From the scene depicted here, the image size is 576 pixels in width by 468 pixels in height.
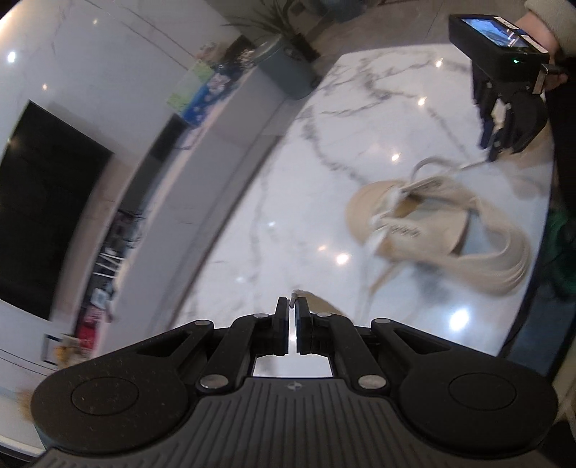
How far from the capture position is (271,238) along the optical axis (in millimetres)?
516

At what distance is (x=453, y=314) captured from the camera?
0.872 ft

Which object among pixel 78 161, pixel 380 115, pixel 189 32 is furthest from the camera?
pixel 189 32

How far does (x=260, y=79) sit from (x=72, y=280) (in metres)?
1.796

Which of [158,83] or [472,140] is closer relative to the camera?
[472,140]

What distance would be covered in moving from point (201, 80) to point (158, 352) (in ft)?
5.962

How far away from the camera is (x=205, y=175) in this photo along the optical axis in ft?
4.877

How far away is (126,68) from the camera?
1.136 metres

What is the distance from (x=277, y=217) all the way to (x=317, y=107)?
1.023 feet

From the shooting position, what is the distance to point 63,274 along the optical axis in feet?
4.210

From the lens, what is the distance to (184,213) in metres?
1.488

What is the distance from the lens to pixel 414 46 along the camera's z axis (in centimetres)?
48.2

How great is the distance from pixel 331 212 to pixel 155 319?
1.582 m

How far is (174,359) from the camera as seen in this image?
0.218 ft

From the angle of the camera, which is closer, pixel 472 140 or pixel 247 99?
pixel 472 140

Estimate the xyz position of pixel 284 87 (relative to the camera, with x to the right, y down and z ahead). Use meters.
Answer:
(-0.053, -0.941, 1.471)

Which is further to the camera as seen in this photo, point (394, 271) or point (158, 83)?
point (158, 83)

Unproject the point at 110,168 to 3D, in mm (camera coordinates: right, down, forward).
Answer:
(-1108, -434, 1318)

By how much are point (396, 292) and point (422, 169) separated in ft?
0.624

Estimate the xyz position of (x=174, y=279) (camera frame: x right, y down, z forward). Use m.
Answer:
(-0.746, 0.251, 1.573)

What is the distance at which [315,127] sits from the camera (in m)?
0.576

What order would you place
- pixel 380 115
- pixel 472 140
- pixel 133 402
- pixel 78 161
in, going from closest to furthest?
pixel 133 402
pixel 472 140
pixel 380 115
pixel 78 161

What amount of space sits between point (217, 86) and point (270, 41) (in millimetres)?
451
